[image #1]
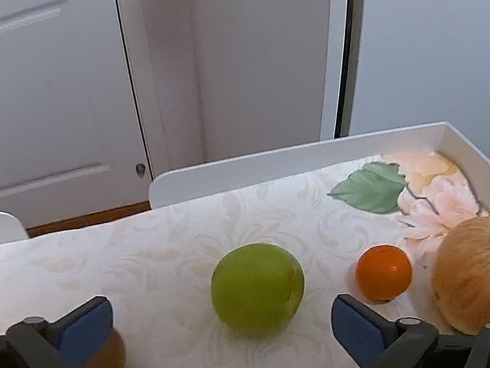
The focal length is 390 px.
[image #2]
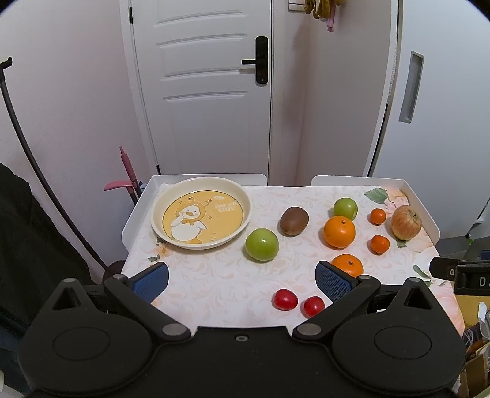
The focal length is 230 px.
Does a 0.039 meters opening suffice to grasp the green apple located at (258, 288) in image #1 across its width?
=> No
